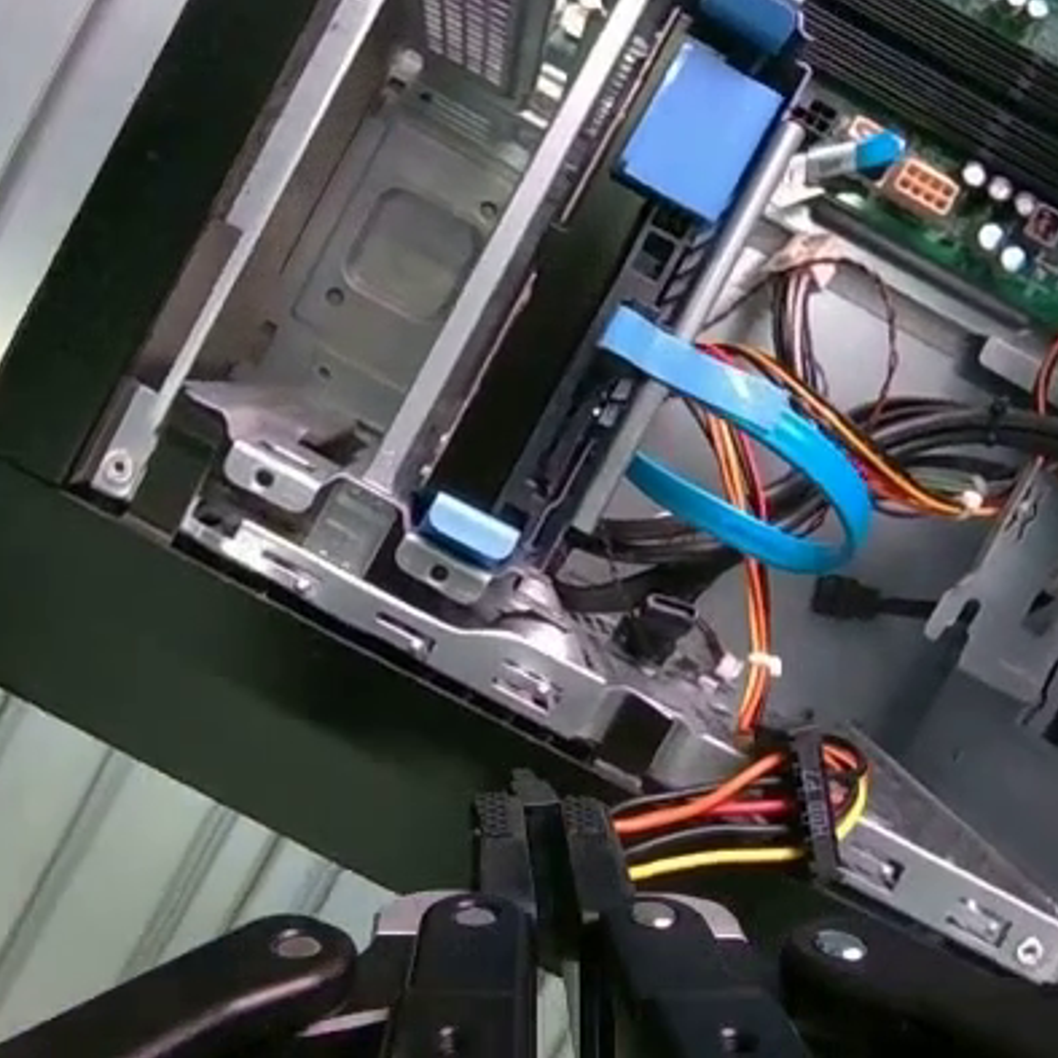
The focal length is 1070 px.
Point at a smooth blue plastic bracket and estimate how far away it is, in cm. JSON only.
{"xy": [710, 127], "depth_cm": 19.0}
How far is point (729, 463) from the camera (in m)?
0.291
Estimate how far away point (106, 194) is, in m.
0.173
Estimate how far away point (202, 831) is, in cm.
35.7
